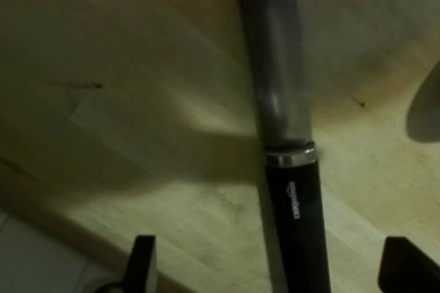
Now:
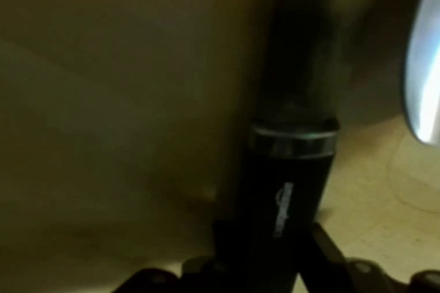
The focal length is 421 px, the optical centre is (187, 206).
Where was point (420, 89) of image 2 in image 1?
out of view
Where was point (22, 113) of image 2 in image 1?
[210, 90]
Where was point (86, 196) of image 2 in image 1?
[225, 152]
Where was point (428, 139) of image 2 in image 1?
out of view
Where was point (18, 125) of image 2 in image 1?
[204, 97]
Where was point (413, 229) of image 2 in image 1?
out of view
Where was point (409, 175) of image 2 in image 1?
out of view
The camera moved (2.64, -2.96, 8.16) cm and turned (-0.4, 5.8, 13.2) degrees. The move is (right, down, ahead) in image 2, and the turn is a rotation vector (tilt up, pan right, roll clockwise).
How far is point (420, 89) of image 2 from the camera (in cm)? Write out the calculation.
Match in image 1: out of view, so can't triangulate
Estimated depth ≈ 9.4 cm
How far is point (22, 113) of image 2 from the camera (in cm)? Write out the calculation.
Match in image 1: (210, 90)
Lens distortion: small
With the camera's turn undone = (210, 90) rotated by (0.4, -5.8, -13.2) degrees = (140, 89)
Disparity in x = 140 - 22 = 118 px
Pixels from centre = 140 - 187 = -47 px
Depth = (focal length · move right - pixels from centre · move ahead) / disparity = (421 · 2.64 - (-47) · 8.16) / 118 = (1111.44 - (-383.52)) / 118 = 1494.96 / 118 = 12.7 cm
